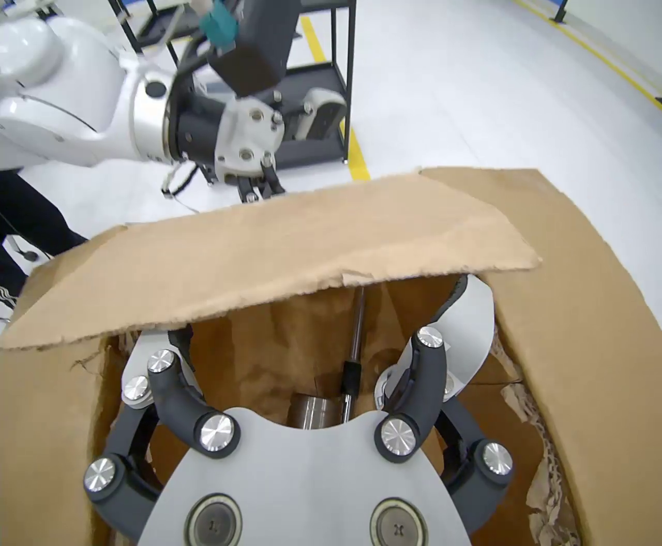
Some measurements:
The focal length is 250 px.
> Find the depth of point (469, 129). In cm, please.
137.6 cm
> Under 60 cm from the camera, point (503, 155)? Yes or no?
No
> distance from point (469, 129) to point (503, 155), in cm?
25.7 cm
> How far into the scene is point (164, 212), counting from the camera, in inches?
49.8 in
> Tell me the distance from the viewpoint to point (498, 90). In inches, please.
59.8 in
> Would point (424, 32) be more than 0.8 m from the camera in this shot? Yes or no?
Yes
